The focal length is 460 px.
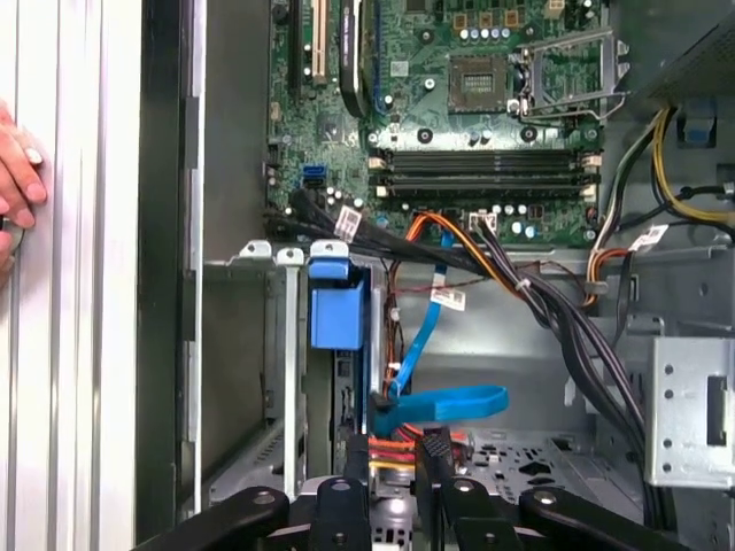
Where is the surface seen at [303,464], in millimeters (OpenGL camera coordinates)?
(-29, -86, -214)

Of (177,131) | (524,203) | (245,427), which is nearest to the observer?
(177,131)

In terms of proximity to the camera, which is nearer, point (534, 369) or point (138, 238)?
point (138, 238)

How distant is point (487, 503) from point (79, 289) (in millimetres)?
406

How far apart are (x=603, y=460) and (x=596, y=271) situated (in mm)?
132

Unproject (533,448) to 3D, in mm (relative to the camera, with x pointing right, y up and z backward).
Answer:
(126, -125, -339)

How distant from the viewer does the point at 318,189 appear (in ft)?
1.148

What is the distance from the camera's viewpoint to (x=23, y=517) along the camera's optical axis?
1.314ft

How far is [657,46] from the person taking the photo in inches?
10.43

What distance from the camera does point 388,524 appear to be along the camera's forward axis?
0.210 meters

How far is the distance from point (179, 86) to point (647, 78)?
0.270 m

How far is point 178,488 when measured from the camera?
201mm

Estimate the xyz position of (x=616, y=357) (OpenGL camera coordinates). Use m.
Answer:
(0.136, -0.041, -0.246)

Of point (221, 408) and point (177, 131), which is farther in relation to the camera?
point (221, 408)

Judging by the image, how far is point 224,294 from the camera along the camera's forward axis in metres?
0.286

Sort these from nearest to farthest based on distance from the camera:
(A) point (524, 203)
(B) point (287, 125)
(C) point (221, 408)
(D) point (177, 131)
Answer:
(D) point (177, 131) → (C) point (221, 408) → (A) point (524, 203) → (B) point (287, 125)

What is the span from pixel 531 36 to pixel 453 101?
7.4 cm

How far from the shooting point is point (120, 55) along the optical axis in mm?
391

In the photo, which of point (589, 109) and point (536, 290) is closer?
point (536, 290)

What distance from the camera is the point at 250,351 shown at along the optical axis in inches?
13.10

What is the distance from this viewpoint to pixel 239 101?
0.297 metres

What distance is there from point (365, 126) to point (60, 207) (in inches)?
10.99

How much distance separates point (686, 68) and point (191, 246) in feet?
0.932
